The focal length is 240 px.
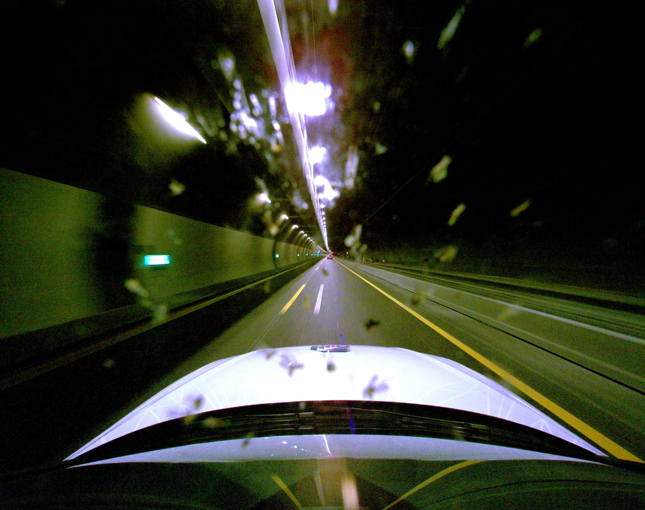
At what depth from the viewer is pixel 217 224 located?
41.5 ft

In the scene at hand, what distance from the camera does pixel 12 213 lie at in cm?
455

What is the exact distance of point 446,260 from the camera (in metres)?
22.1

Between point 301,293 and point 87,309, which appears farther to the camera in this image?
point 301,293

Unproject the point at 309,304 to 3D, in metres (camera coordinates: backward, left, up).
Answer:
(-7.35, 0.54, -1.54)

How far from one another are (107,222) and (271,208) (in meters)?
13.0

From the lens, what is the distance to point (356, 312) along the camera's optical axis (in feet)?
20.6

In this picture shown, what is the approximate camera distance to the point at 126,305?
6.79 m

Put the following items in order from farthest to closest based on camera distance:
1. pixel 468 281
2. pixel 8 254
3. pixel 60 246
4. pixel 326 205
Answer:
pixel 326 205
pixel 468 281
pixel 60 246
pixel 8 254

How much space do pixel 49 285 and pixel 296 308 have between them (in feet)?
17.6

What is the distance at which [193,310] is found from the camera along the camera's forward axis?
6.87 m

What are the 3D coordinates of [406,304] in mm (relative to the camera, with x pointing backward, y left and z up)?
(-7066, -2342, -1473)

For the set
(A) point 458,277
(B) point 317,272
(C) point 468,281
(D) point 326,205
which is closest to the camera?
(C) point 468,281

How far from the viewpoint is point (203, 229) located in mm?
11428

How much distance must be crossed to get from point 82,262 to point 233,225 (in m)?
8.94

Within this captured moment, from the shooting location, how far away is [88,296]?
5.86 meters

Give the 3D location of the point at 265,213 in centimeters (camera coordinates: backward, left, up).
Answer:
(-1860, 473, 306)

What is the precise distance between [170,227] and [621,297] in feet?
50.5

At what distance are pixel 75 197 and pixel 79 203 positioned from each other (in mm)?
195

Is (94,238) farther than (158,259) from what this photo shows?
No

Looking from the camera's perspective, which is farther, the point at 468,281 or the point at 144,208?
the point at 468,281

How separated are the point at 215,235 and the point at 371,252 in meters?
51.3

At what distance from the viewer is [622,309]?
617 cm
